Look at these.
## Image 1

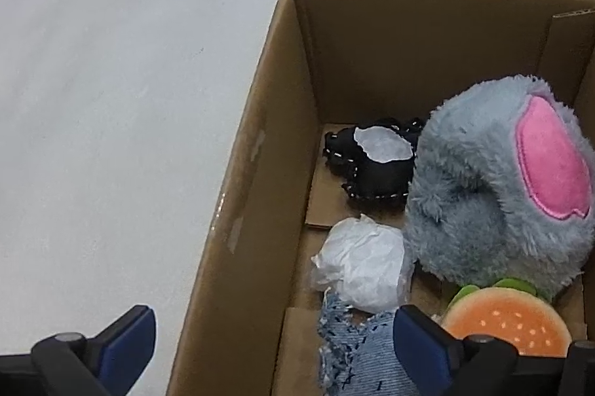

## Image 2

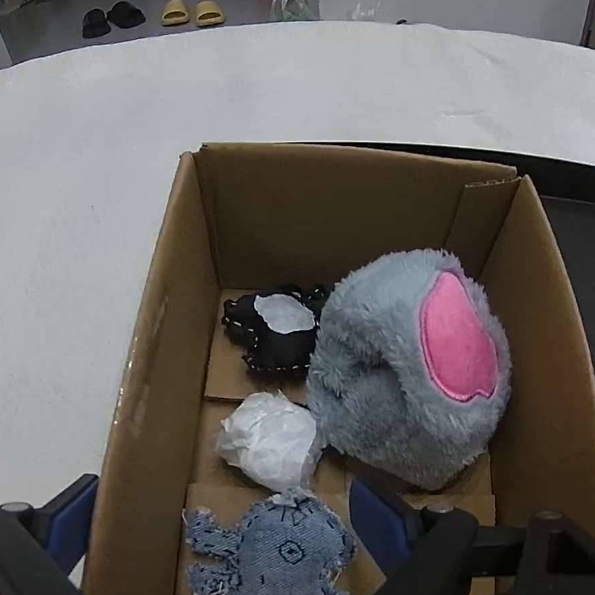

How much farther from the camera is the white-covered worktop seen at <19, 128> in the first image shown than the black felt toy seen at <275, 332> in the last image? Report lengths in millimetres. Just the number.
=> 140
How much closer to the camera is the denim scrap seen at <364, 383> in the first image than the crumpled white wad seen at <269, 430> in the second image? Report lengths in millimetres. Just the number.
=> 24
